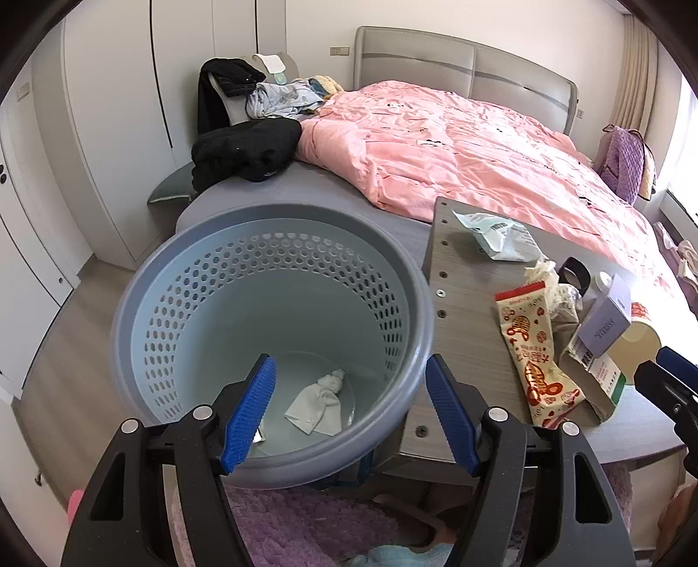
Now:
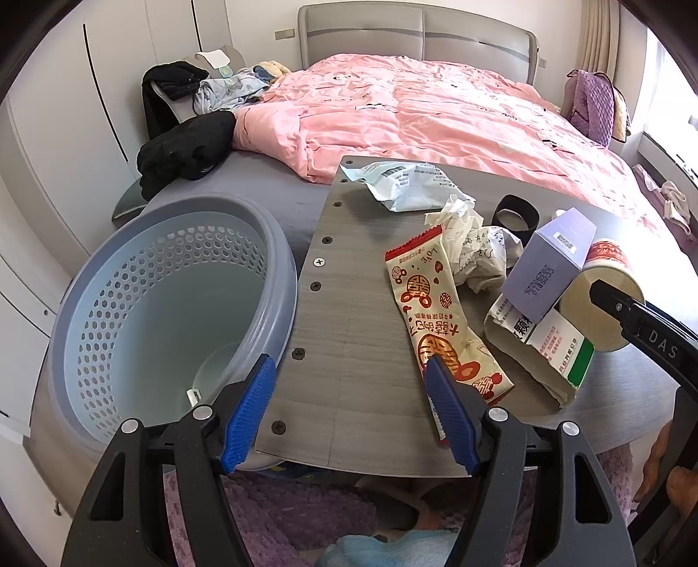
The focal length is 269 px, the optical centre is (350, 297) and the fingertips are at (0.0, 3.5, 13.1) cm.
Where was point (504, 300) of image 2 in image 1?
[576, 340]
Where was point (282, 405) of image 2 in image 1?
[423, 412]
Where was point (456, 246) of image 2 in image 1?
[549, 297]
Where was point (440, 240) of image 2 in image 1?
[544, 292]
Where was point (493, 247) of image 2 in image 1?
[572, 301]
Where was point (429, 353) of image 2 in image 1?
[531, 376]
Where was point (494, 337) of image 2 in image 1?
[565, 366]
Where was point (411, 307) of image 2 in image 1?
[517, 339]
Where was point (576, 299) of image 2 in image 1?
[622, 344]
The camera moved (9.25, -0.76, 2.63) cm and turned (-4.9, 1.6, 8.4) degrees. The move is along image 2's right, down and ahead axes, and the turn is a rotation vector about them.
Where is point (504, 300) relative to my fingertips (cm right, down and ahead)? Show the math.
In image 1: (576, 340)
Lens distortion: too large to triangulate
Estimated depth: about 14.3 cm
Right of the camera: about 9.2 cm
Down from the camera: about 0.2 cm
From the fingertips = (right, down, depth) - fingertips = (9.2, 0.2, 14.3) - (0.0, 3.5, 13.1) = (9.2, -3.3, 1.2) cm
Would the fingertips close on that exact spot? no
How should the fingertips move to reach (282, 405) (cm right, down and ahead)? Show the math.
In image 1: (423, 412)
Lens distortion: too large to triangulate
Estimated depth: about 14.2 cm
Right of the camera: about -3.9 cm
Down from the camera: about 6.2 cm
From the fingertips = (right, down, depth) - fingertips = (-3.9, 6.2, 14.2) - (0.0, 3.5, 13.1) = (-3.9, 2.7, 1.1) cm
Would the fingertips close on that exact spot? no
